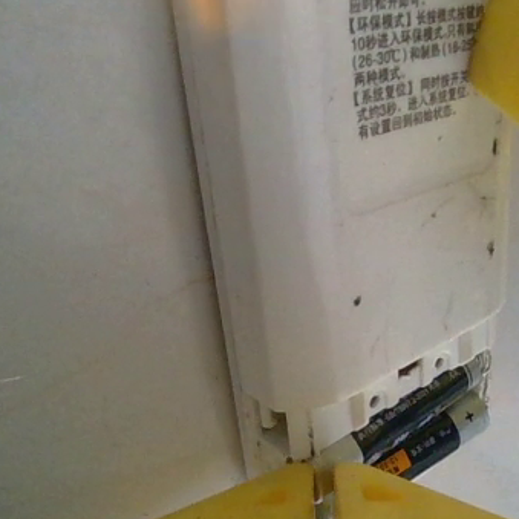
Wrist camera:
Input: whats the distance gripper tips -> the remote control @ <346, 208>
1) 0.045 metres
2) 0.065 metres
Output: 1
